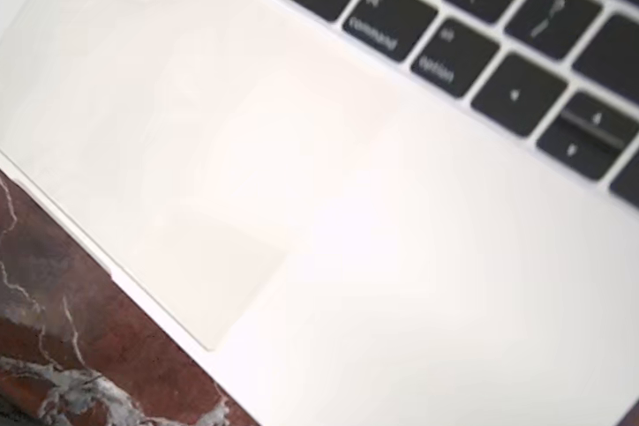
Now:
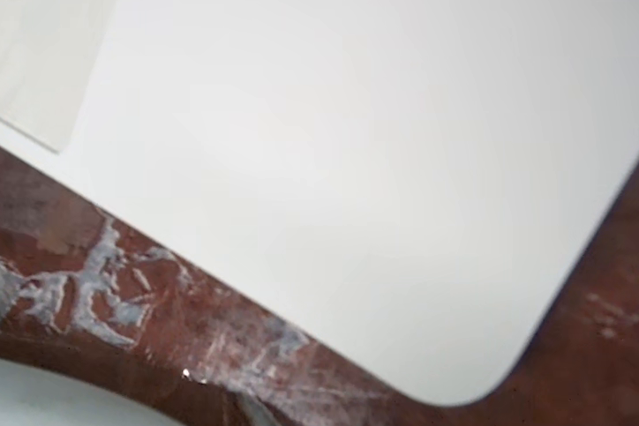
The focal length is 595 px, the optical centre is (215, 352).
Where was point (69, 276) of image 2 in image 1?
out of view
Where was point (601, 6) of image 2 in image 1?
[561, 389]
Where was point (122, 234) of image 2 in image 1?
[231, 411]
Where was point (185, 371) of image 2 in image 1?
out of view
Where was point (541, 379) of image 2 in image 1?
out of view
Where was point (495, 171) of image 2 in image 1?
out of view
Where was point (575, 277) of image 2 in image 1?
out of view
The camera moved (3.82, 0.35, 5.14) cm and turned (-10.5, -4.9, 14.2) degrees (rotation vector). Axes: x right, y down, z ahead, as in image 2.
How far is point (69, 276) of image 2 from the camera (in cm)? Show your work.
In image 1: out of view, so can't triangulate
Estimated depth ≈ 12.9 cm
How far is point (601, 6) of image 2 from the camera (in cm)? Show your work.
In image 1: (561, 389)
Lens distortion: small, but non-square pixels can throw off triangulation
Estimated depth ≈ 7.5 cm
